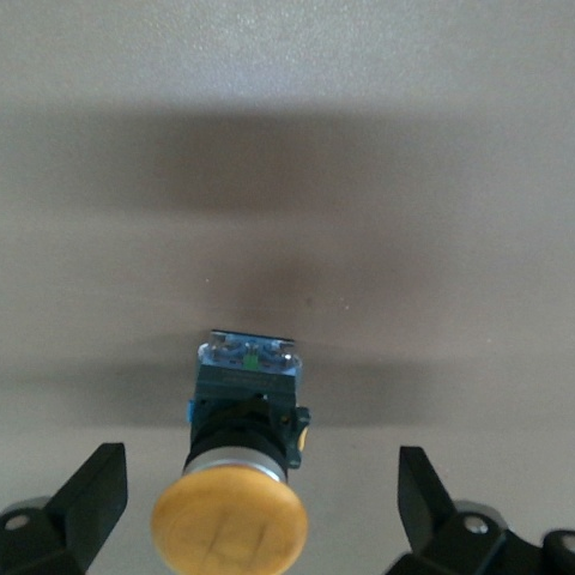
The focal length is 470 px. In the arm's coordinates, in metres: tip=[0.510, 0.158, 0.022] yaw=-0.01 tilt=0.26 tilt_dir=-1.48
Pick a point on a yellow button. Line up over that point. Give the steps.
Yellow button: pixel (227, 520)
Going straight down, the gripper lands at: (268, 411)
Offset right in the image ~ -0.007 m
Offset up in the image ~ 0.026 m, ignoring height (the point only appears below the landing spot because of the viewpoint)
Image right, in the arm's axes = (cos(yaw), sin(yaw)) = (cos(-0.01), sin(-0.01)) = (1.000, -0.010)
Image up, in the arm's axes = (-sin(yaw), cos(yaw)) = (0.010, 1.000)
Move = offset right * image right + offset up * image up = -0.007 * (1.000, -0.010) + 0.026 * (0.010, 1.000) = (-0.007, 0.026) m
Target = tip + move = (0.510, 0.158) + (-0.007, 0.026) = (0.503, 0.184) m
Length of the move = sqrt((-0.007)**2 + 0.026**2) = 0.027 m
Already lined up (within 0.02 m)? 0.027 >= 0.02, so no
